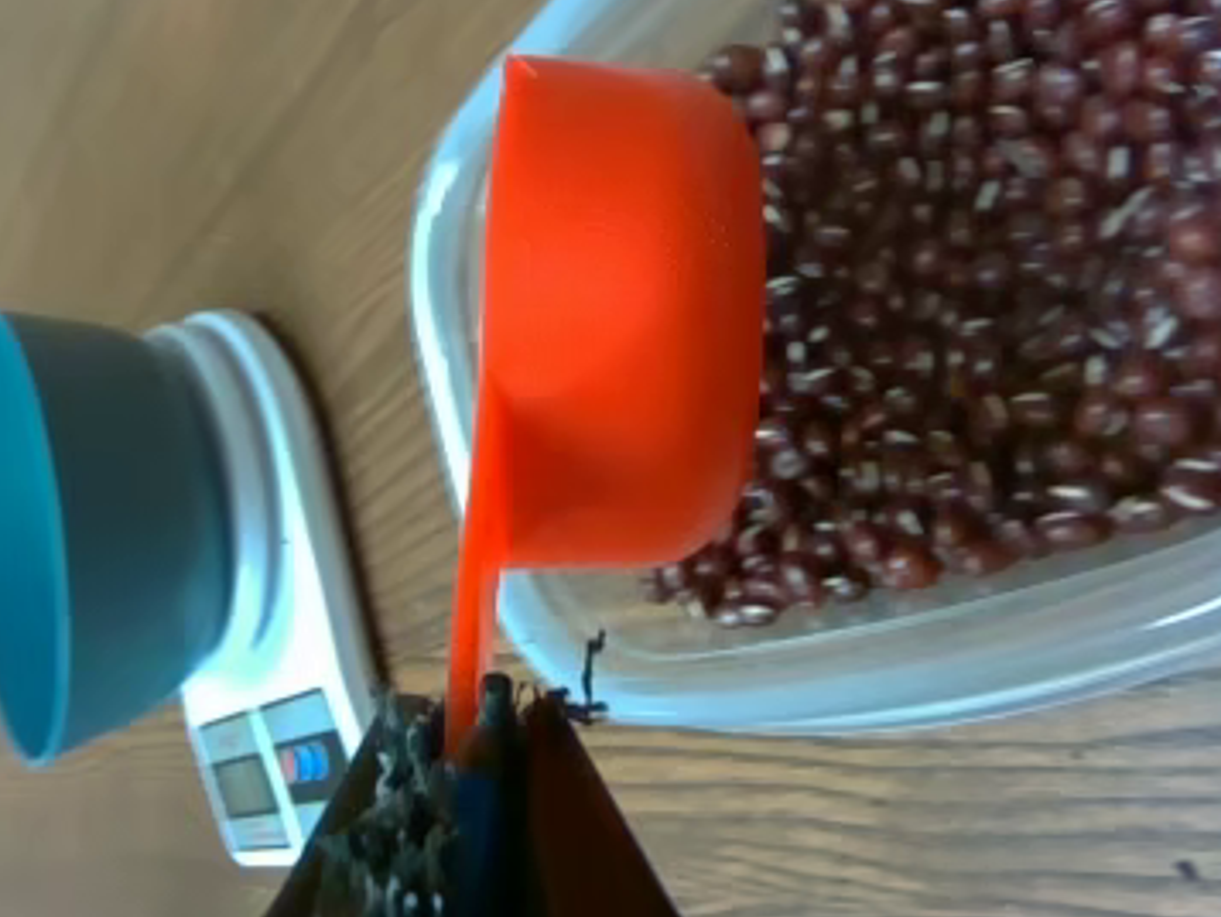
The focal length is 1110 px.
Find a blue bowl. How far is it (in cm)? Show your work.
Position in the image: (90, 477)
Opposite edges: (66, 322), (120, 726)
Size in pixels = √((120 - 66)² + (726 - 322)²) = 408 px
Physical size ≈ 13.9 cm
Depth = focal length · physical size / size in pixels = 1110 · 13.9 / 408 = 37.8 cm
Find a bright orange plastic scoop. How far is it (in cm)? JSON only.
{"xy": [624, 220], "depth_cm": 10.9}
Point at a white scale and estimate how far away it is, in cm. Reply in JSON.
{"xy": [282, 696], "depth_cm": 41.1}
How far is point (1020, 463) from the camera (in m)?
0.156
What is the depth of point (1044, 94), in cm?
15.8
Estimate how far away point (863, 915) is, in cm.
23.2
